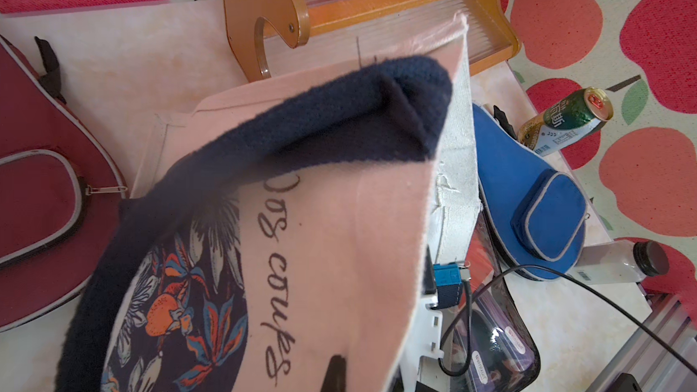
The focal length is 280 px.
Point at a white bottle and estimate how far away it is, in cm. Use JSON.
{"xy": [614, 262], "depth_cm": 38.8}
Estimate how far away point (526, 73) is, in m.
0.61
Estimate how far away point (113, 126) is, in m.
0.32
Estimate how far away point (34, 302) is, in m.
0.23
